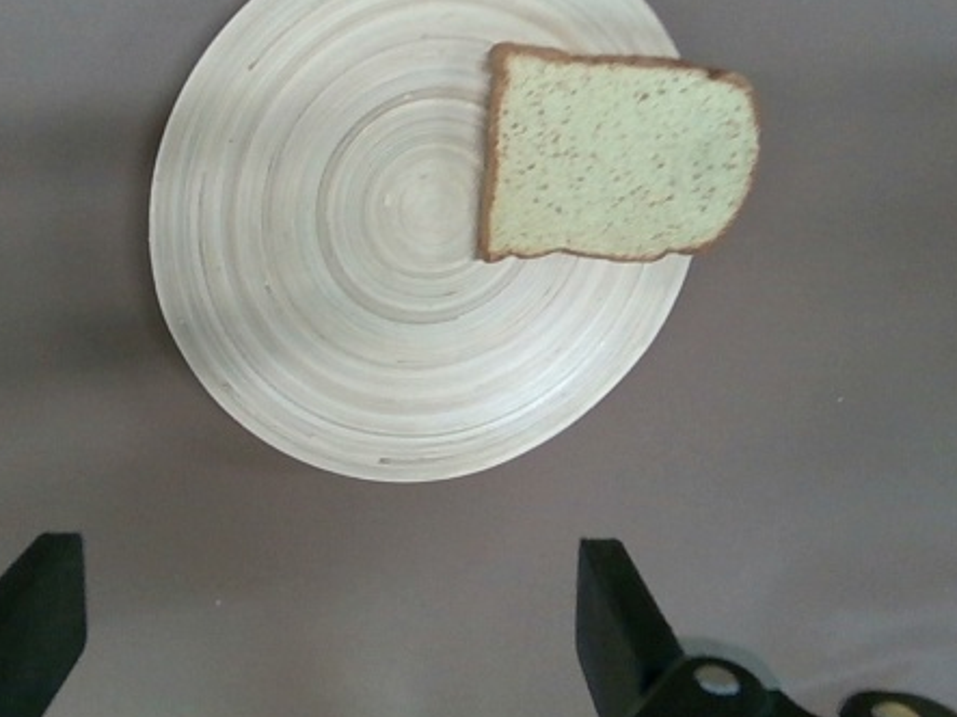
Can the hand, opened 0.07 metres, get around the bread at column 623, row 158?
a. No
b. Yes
a. No
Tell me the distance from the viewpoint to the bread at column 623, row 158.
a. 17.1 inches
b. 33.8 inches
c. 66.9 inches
a. 17.1 inches
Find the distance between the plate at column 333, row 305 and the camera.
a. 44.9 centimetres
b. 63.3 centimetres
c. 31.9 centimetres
a. 44.9 centimetres
